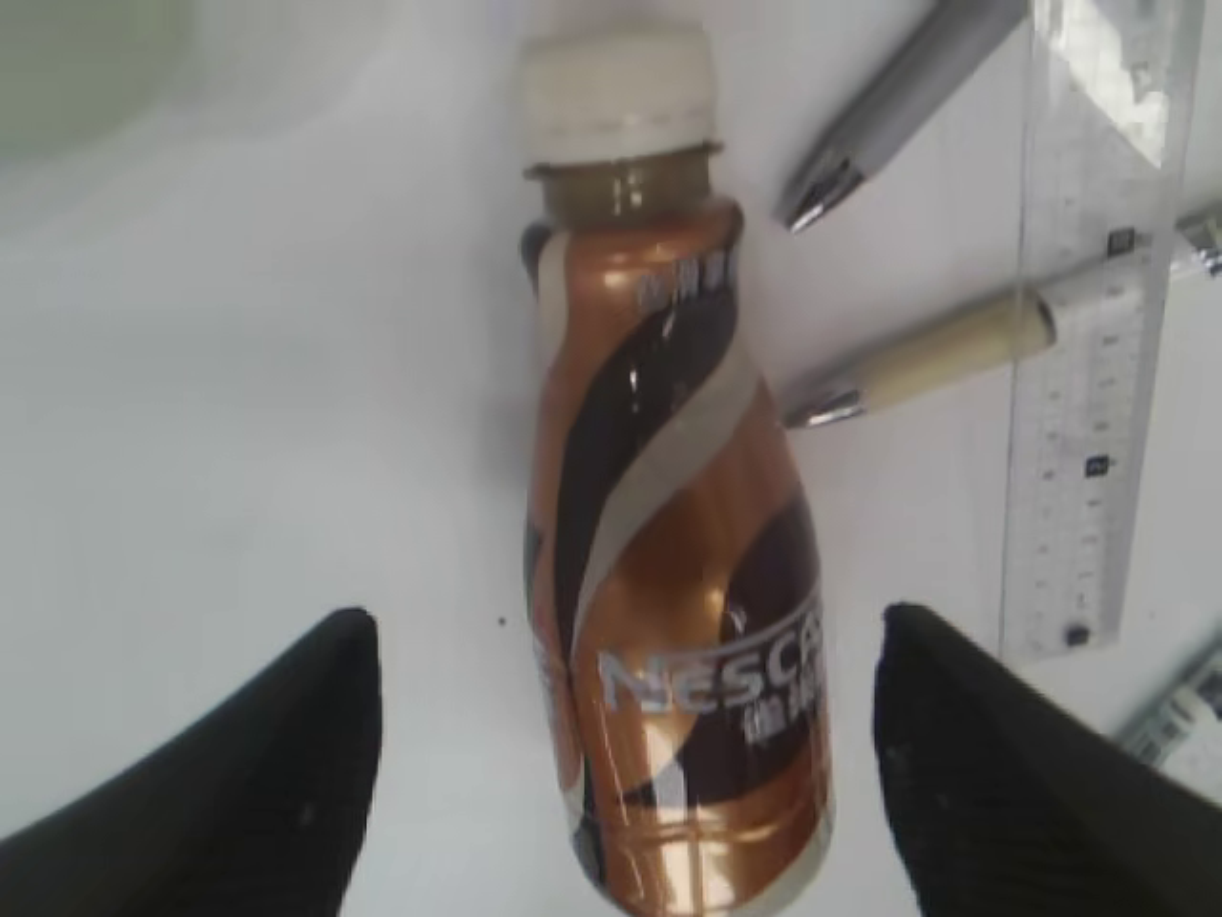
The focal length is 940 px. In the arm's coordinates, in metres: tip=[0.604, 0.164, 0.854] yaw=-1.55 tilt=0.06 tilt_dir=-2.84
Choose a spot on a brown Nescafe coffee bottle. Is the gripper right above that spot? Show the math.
Brown Nescafe coffee bottle: at (676, 612)
Where the gripper would land: (625, 525)
Offset right in the picture ~ 0.009 m
Offset up in the picture ~ -0.014 m
Picture right, in the arm's axes = (cos(yaw), sin(yaw)) = (cos(-1.55), sin(-1.55)) = (0.021, -1.000)
Picture up, in the arm's axes = (-sin(yaw), cos(yaw)) = (1.000, 0.021)
Move = offset right * picture right + offset up * picture up = 0.009 * (0.021, -1.000) + (-0.014) * (1.000, 0.021) = (-0.014, -0.009) m
Goal = tip + move = (0.604, 0.164) + (-0.014, -0.009) = (0.590, 0.155) m
Distance to move = sqrt((-0.014)**2 + (-0.009)**2) = 0.017 m
Lined up (within 0.02 m)? 0.017 < 0.02, so yes
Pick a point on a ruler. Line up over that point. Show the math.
Ruler: at (1114, 62)
Where the gripper would land: (625, 525)
Offset right in the picture ~ 0.088 m
Offset up in the picture ~ 0.069 m
Picture right, in the arm's axes = (cos(yaw), sin(yaw)) = (cos(-1.55), sin(-1.55)) = (0.021, -1.000)
Picture up, in the arm's axes = (-sin(yaw), cos(yaw)) = (1.000, 0.021)
Move = offset right * picture right + offset up * picture up = 0.088 * (0.021, -1.000) + 0.069 * (1.000, 0.021) = (0.071, -0.087) m
Goal = tip + move = (0.604, 0.164) + (0.071, -0.087) = (0.675, 0.077) m
Distance to move = sqrt(0.071**2 + (-0.087)**2) = 0.112 m
Lined up to begin with (within 0.02 m)? 0.112 >= 0.02, so no
